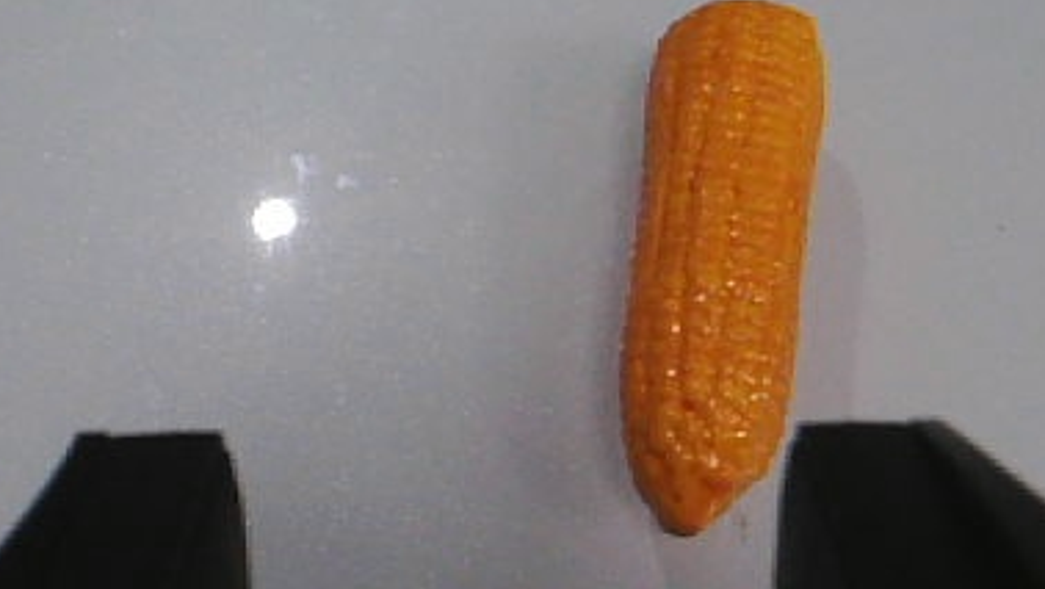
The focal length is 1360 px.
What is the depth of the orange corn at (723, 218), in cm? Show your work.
Real size ≈ 13.2 cm
Endpoints: (693, 531), (745, 0)
Apparent size = √((745 − 693)² + (531 − 0)²) = 534 px
Distance = focal length × real size / apparent size = 1360 × 13.2 / 534 = 33.6 cm
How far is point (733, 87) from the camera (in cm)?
32.9
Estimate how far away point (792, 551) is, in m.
0.108
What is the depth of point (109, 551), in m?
0.095
